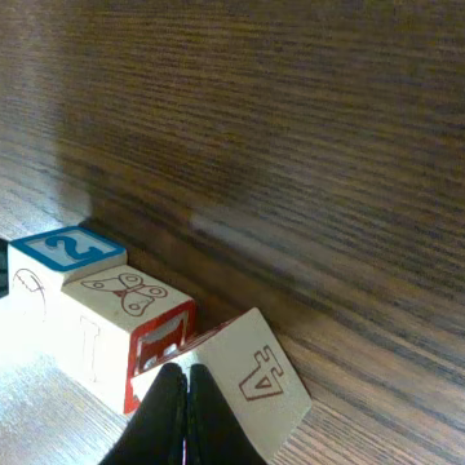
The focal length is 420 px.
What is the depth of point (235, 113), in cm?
11.2
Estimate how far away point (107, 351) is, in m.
0.116
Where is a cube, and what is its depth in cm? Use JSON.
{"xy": [119, 317], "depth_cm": 11.6}
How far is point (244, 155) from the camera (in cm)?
11.3
